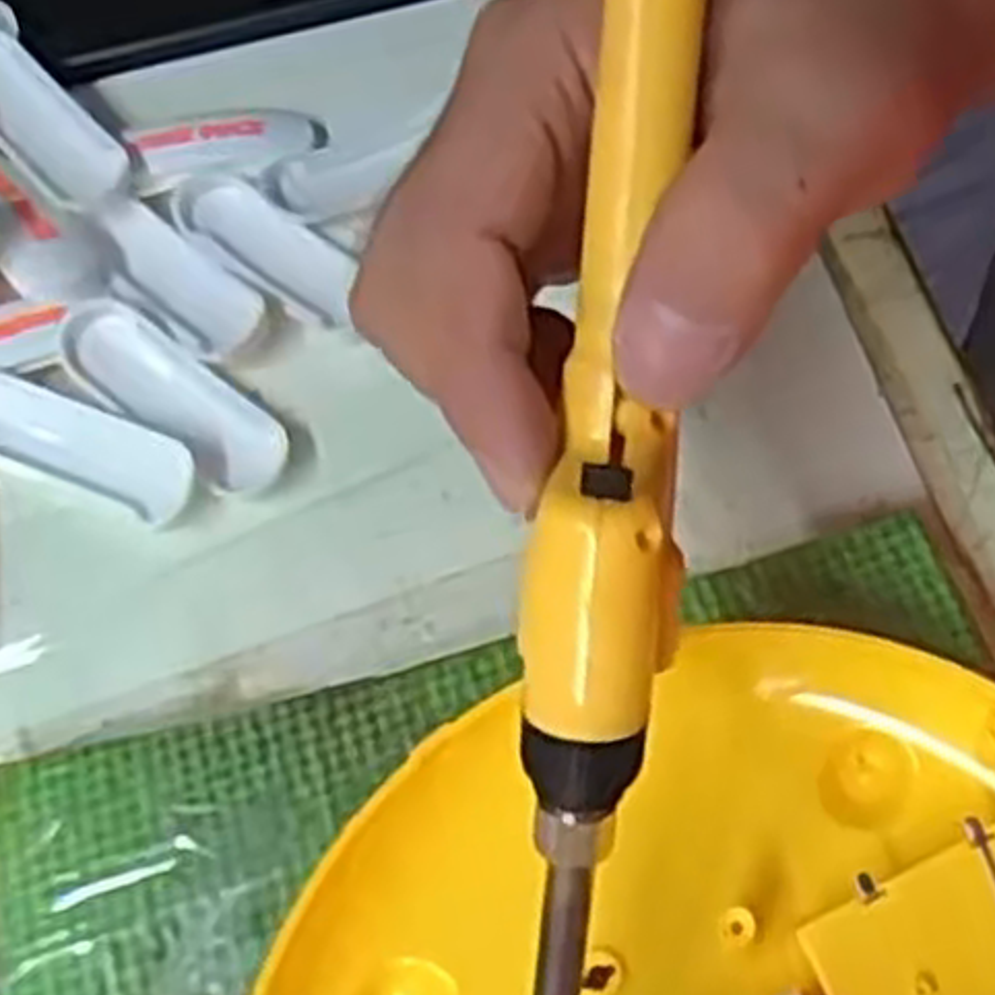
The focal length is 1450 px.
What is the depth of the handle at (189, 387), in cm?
36.3
